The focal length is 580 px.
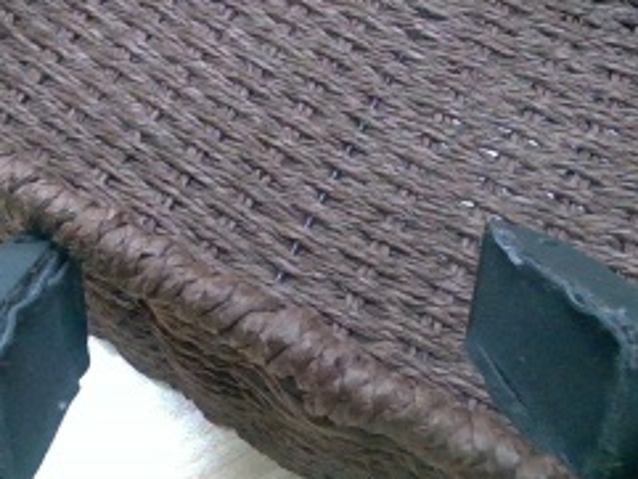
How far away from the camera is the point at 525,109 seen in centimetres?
23.1

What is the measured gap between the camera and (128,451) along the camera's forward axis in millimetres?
176

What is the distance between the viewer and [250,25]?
238 millimetres

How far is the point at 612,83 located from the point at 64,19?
219 millimetres

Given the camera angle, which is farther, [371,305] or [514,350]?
[371,305]

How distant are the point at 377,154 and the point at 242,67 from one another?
0.064 metres

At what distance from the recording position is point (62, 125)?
8.28 inches

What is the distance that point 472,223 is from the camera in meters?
0.209

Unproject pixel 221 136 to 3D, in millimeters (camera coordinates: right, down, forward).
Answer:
(-37, -39, 216)

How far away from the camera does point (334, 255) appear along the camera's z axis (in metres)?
0.200

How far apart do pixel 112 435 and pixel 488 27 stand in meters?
0.211

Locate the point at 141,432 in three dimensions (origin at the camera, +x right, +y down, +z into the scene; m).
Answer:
(-0.058, 0.063, 0.178)

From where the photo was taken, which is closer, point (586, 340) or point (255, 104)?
point (586, 340)

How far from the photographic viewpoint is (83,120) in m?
0.213

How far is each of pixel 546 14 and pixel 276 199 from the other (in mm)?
138

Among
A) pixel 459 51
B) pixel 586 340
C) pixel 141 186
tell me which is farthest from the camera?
pixel 459 51

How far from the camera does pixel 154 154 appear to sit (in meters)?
0.210

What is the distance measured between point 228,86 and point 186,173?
42mm

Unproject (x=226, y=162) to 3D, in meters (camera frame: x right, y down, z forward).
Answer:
(-0.035, -0.028, 0.212)

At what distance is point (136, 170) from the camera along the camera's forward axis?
205 millimetres

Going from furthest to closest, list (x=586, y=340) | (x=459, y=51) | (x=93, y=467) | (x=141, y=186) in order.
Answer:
(x=459, y=51), (x=141, y=186), (x=93, y=467), (x=586, y=340)

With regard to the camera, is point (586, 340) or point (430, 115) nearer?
point (586, 340)

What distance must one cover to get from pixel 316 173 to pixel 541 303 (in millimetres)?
133
